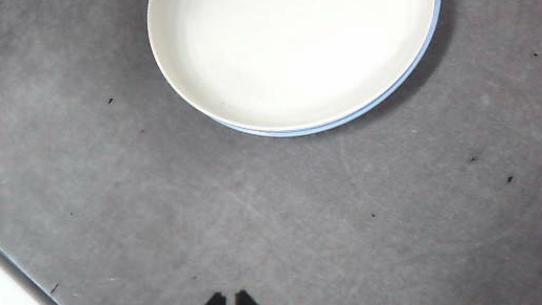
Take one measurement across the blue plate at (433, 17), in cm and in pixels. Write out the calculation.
Physical size ≈ 19.6 cm
Opposite edges: (149, 40), (430, 40)
Size in pixels = 430 - 149 = 281 px
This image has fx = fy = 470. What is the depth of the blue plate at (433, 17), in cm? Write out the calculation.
Distance from the camera = focal length * physical size / size in pixels = 470 * 19.6 / 281 = 32.8 cm
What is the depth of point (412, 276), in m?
0.298
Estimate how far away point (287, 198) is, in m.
0.334
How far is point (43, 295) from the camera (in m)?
0.369
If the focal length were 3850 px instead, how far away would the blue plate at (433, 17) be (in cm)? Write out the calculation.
Distance from the camera = focal length * physical size / size in pixels = 3850 * 19.6 / 281 = 268.5 cm
